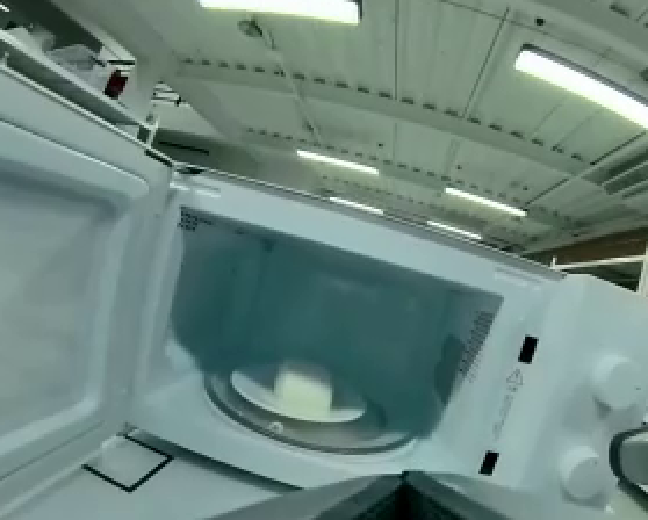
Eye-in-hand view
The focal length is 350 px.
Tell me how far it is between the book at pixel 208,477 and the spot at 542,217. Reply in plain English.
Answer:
This image doesn't seem to have a book in it.
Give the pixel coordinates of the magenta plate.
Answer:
I'd need a view that shows the magenta plate, and this one doesn't.
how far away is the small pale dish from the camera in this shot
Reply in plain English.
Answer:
The depth is 13.6 inches.
